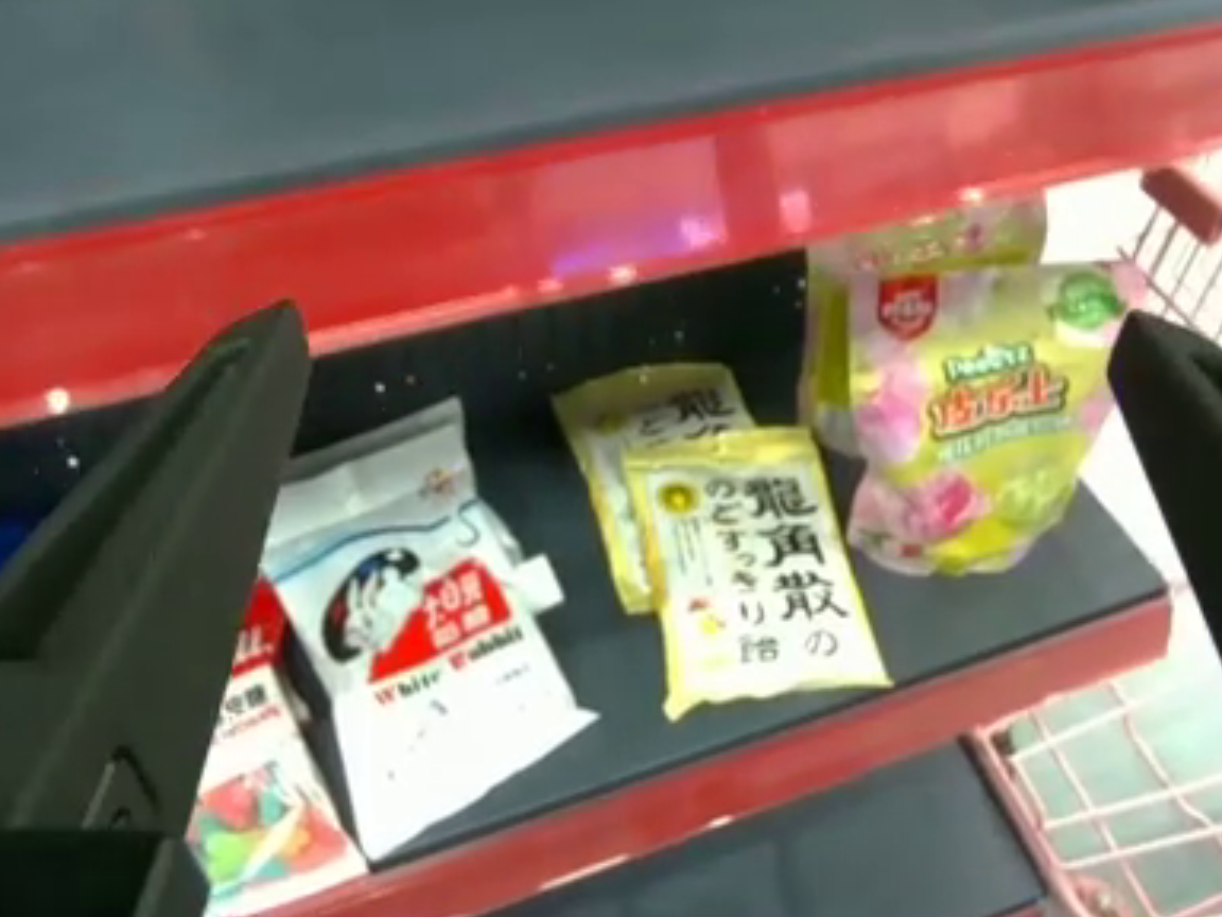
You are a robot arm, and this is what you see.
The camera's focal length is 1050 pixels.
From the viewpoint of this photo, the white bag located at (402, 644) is 582 mm away.
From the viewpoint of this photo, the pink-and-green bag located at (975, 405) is 594 mm away.
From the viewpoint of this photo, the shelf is 303 mm away.
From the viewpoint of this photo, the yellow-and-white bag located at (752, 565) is 639 mm away.
